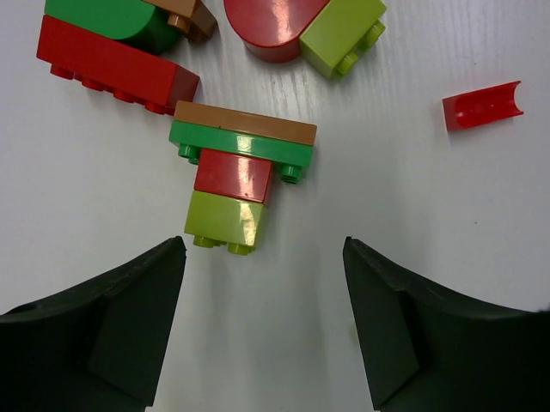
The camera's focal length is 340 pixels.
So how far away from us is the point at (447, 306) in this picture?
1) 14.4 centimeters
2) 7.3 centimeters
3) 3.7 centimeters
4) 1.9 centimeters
2
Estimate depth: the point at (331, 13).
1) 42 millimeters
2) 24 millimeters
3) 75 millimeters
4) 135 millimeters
4
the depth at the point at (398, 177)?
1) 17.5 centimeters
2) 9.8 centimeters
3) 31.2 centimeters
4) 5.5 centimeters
1
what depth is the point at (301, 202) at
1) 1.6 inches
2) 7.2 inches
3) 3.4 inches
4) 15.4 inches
2
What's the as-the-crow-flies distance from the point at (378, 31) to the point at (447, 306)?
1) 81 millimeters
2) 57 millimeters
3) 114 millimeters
3
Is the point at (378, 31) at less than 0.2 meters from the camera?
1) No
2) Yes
2
